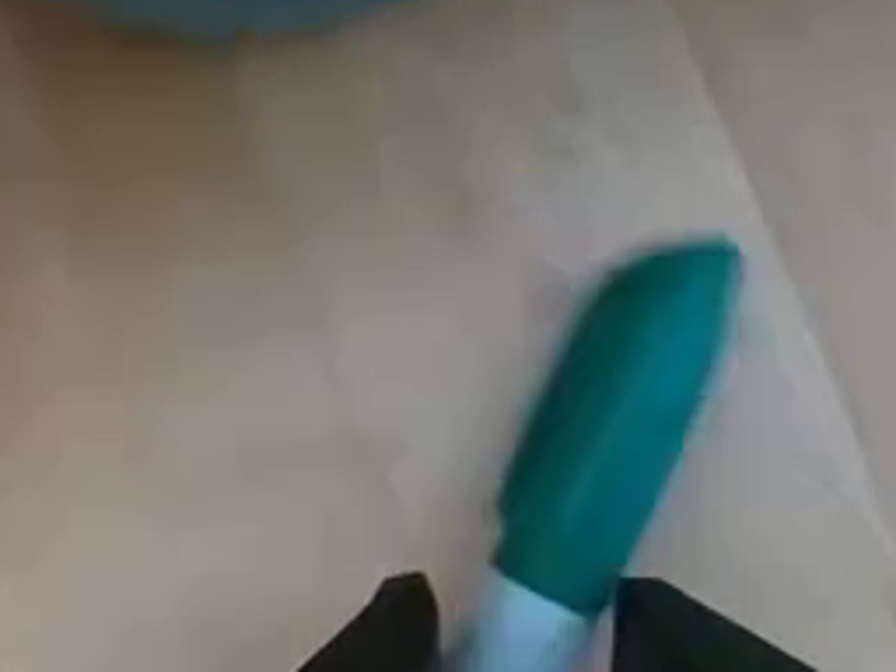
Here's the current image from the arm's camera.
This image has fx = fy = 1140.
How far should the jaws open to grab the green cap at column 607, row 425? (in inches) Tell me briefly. Just about 0.6 inches.
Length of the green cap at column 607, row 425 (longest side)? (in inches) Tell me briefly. Around 1.5 inches long.
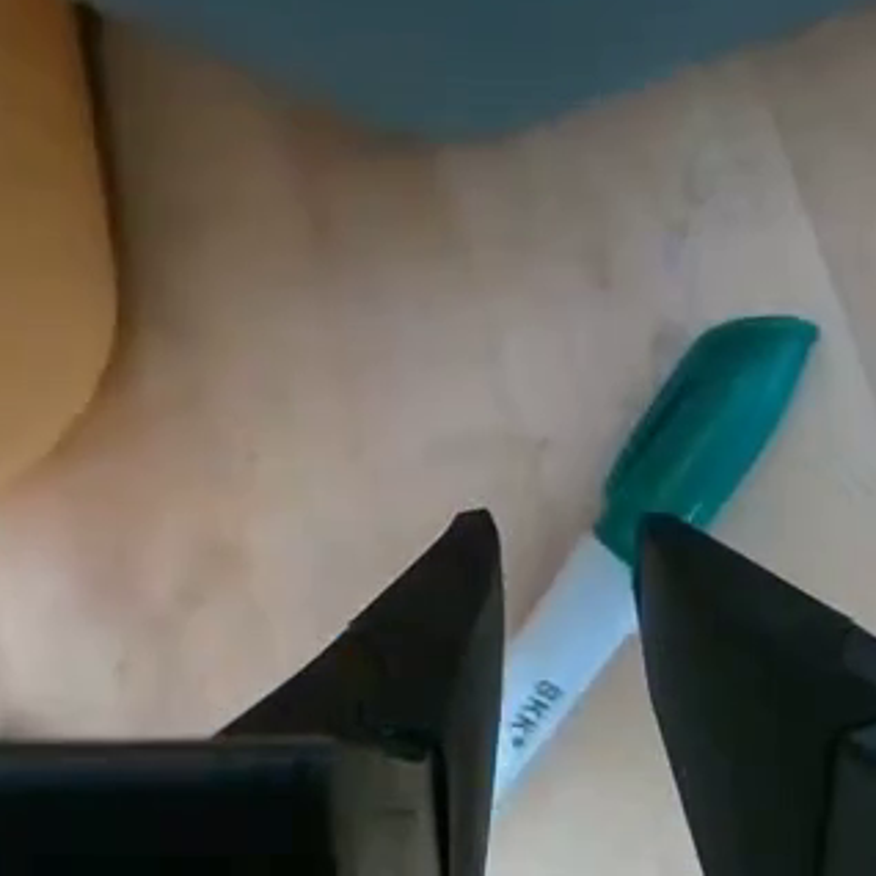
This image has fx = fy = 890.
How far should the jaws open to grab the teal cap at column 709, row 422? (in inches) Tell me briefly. Just about 0.6 inches.
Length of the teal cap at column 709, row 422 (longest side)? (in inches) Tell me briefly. Around 1.5 inches long.
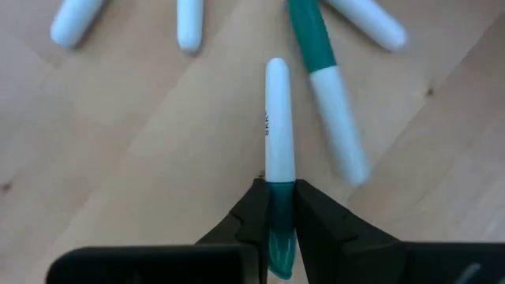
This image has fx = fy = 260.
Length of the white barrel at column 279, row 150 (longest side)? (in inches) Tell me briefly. Around 1.9 inches long.
